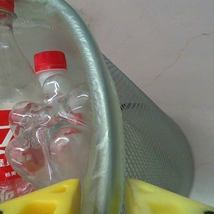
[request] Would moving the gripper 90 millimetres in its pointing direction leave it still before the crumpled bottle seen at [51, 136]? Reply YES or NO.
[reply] NO
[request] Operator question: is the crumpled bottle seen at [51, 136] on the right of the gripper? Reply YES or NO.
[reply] NO
